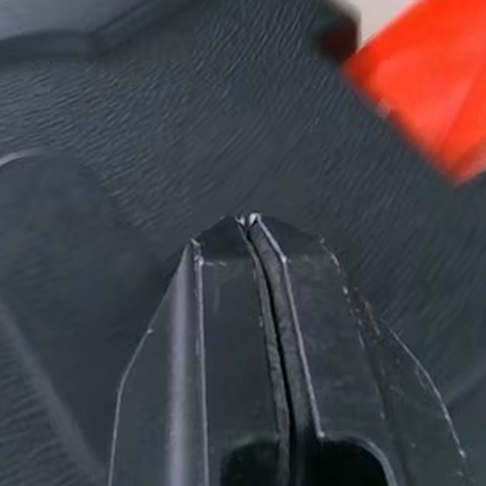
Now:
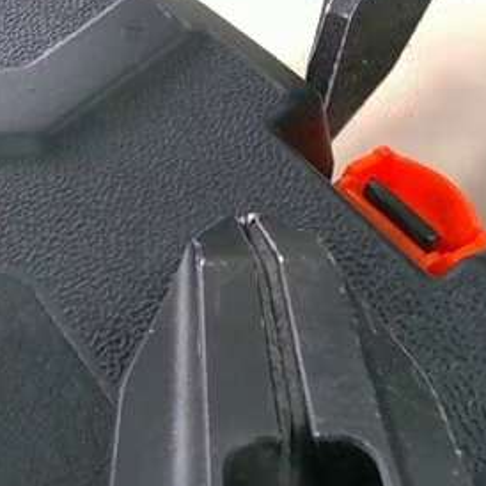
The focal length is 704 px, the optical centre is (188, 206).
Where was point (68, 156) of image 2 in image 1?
[117, 57]
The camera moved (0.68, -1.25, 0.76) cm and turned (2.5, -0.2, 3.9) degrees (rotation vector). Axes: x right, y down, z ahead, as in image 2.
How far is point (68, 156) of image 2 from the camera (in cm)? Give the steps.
Same point in image 1: (117, 57)
Lens distortion: small
Without the rotation = (117, 57) rotated by (-2.5, 0.2, -3.9) degrees = (111, 94)
Disparity in y = 94 - 156 = -62 px
Pixels from centre = 94 - 206 = -112 px
Depth = (focal length · move down - pixels from centre · move ahead) / disparity = (704 · (-1.25) - (-112) · 0.76) / (-62) = (-880 - (-85.12)) / (-62) = -794.88 / (-62) = 12.8 cm
